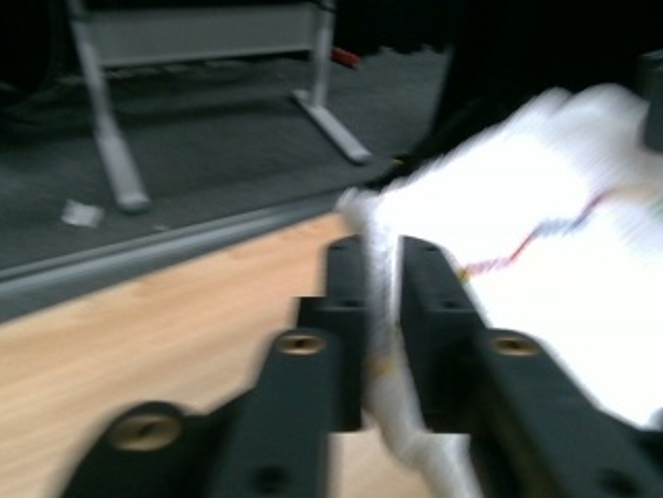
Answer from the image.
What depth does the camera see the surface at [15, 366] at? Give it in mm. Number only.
276

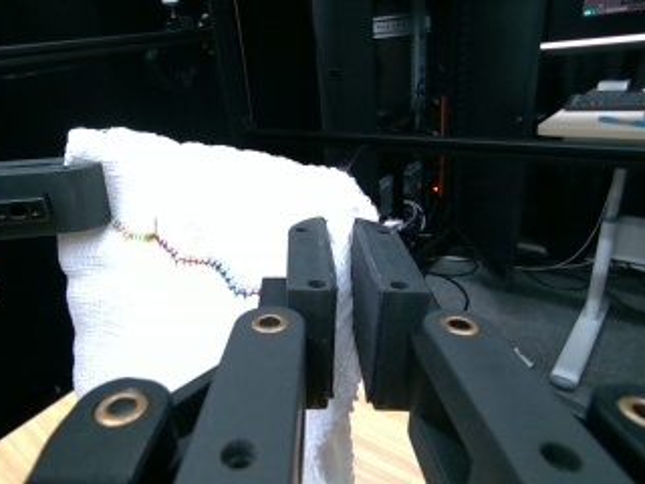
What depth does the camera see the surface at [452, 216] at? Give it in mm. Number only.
2017

